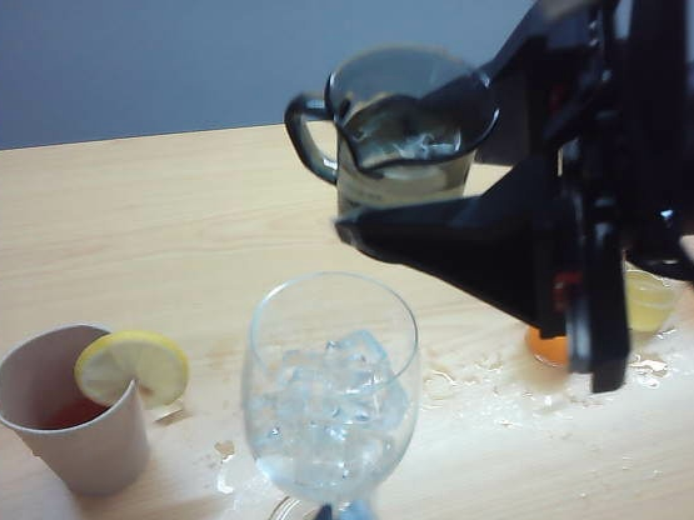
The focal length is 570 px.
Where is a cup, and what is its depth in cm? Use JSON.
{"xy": [95, 446], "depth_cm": 31.7}
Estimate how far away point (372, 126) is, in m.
0.209
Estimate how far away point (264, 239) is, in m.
0.555
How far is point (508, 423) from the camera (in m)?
0.434
